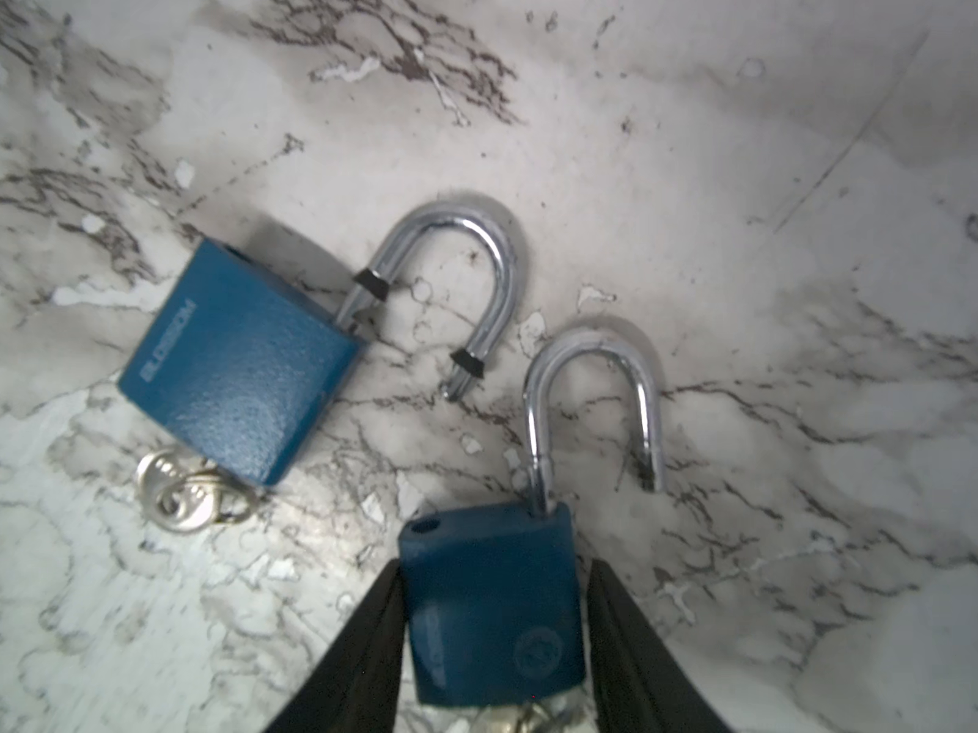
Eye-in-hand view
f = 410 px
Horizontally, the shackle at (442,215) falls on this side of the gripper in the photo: left
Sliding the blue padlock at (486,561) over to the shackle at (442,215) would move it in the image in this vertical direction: up.
